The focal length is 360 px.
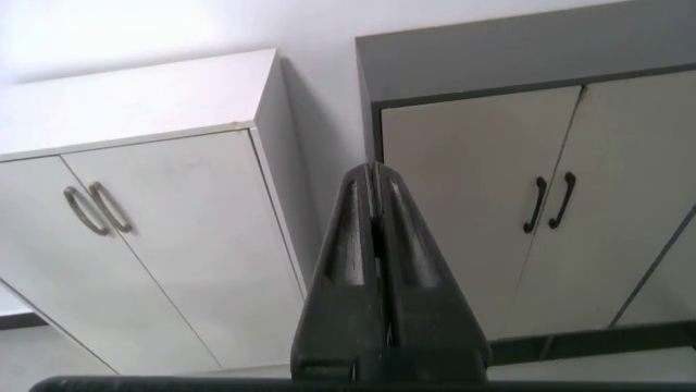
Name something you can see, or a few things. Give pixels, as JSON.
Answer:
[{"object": "dark cabinet", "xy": [491, 53]}]

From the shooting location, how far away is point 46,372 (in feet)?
3.106
